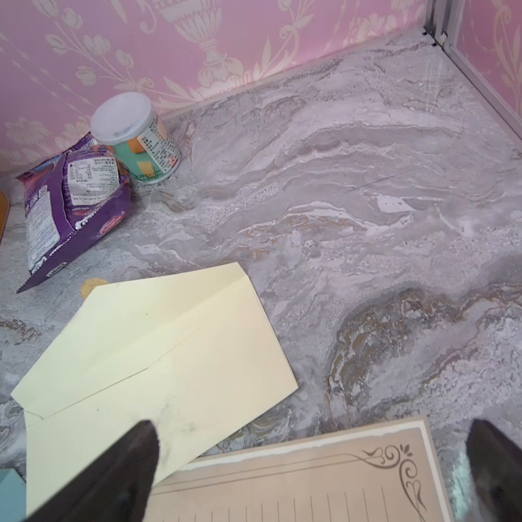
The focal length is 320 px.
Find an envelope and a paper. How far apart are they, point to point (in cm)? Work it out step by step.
Envelope: pixel (167, 352), depth ≈ 28.3 cm
Paper: pixel (351, 487), depth ≈ 21.1 cm
Gap across the image ≈ 16.6 cm
Depth gap = 28.3 - 21.1 = 7.2 cm
Distance = √(gap across the image² + depth gap²) = √(16.6² + 7.2²) = 18.1 cm
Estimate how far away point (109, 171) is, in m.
0.374
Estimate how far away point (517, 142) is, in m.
0.325
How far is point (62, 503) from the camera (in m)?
0.066
